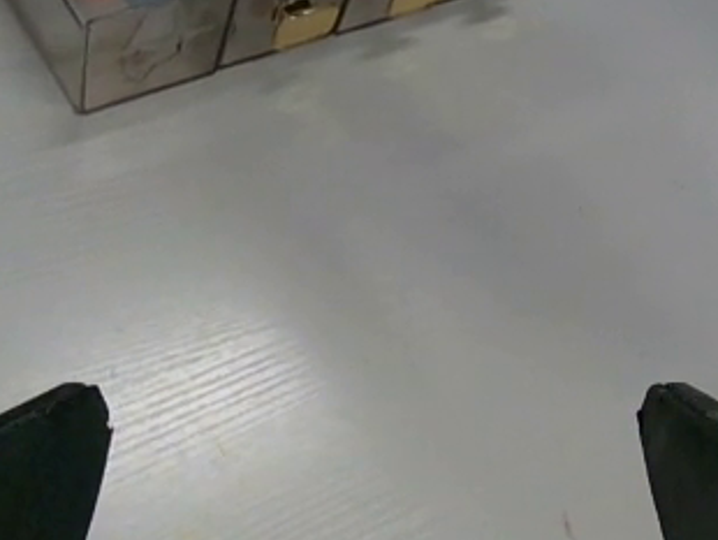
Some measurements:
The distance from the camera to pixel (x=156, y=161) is 0.452 metres.
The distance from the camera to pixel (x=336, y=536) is 0.390 metres.
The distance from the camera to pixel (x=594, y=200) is 0.533 metres.
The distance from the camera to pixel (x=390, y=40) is 0.543 metres.
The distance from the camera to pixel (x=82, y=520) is 0.142 metres.
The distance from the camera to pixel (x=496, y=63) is 0.562 metres.
